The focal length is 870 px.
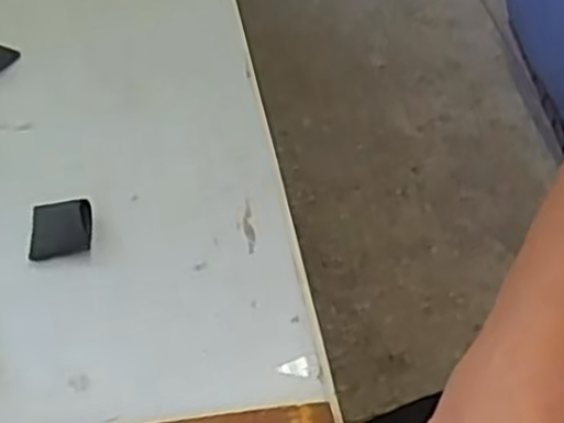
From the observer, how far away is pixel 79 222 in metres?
0.515

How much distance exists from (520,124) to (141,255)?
138.5 centimetres

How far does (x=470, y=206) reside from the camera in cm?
158.5

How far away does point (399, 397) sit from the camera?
132.7cm

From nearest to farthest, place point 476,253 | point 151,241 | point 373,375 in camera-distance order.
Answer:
point 151,241 < point 373,375 < point 476,253

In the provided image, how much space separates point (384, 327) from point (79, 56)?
867mm

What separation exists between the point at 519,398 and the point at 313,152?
1.368m

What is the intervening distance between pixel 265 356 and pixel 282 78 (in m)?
1.311

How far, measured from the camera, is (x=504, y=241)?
1519 mm

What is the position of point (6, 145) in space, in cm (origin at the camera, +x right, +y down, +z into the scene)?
(-18.2, -4.3, 57.6)

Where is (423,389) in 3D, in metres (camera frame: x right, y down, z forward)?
(0.220, 0.277, 1.333)

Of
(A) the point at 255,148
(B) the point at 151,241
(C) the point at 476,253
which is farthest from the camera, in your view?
(C) the point at 476,253

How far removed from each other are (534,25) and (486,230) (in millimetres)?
447

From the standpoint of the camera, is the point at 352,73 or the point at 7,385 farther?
the point at 352,73

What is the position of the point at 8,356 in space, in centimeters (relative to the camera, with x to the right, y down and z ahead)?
(-14.7, 7.8, 46.4)

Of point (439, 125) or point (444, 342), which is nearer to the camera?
point (444, 342)

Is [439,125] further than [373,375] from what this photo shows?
Yes

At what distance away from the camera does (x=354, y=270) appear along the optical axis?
1.471m

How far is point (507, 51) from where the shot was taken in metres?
1.872

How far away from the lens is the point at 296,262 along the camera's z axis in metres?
0.514

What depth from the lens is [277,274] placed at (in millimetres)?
508

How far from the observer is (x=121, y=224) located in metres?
0.531

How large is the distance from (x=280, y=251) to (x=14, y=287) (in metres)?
0.155
